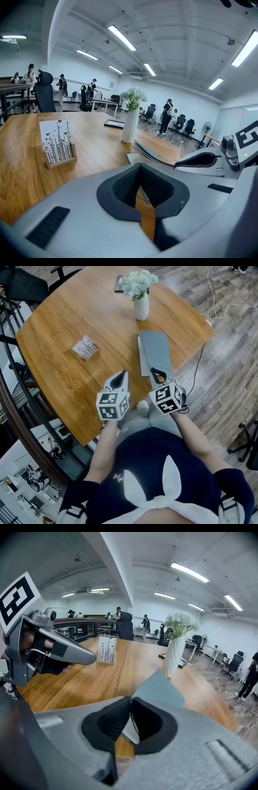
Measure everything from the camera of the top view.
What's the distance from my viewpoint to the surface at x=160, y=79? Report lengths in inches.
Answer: Its depth is about 166 inches.
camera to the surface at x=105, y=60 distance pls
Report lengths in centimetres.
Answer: Roughly 389 centimetres from the viewpoint.
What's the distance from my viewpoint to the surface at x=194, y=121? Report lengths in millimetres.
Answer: Looks like 3561 millimetres.
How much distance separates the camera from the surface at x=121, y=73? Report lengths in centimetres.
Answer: It's about 509 centimetres away.
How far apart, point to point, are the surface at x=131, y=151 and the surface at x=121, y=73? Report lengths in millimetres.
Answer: Straight line: 6481 millimetres.
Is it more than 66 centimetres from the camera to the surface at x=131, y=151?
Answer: No.
